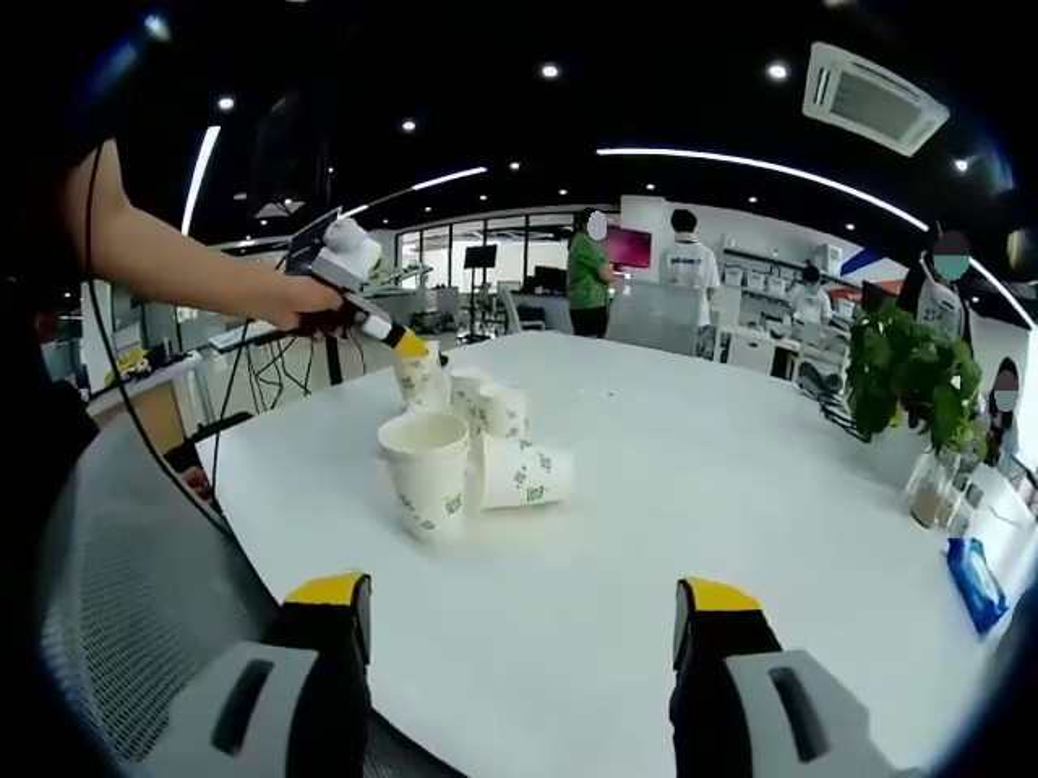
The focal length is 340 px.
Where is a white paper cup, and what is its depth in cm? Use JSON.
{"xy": [503, 417], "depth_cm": 36.4}
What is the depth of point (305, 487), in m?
0.32
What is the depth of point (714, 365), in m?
0.99
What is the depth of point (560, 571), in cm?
24.3
